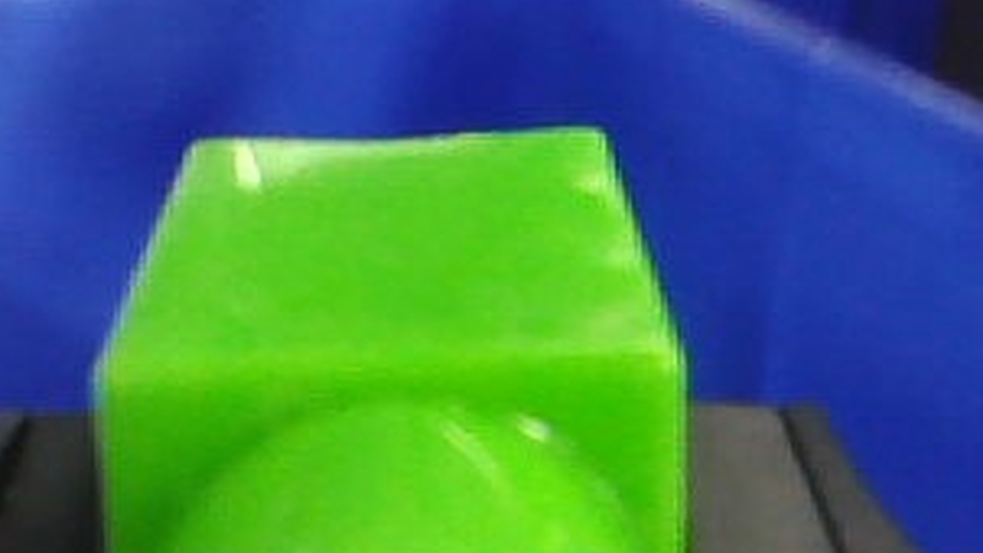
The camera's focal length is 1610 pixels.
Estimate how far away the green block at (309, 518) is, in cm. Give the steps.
Physical size ~ 3.2 cm
Endpoints: (105, 518), (688, 518)
Size in pixels = 688 - 105 = 583 px
Depth = focal length * physical size / size in pixels = 1610 * 3.2 / 583 = 8.8 cm
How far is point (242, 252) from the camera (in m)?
0.102
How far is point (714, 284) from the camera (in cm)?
47.7
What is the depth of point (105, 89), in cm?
49.2
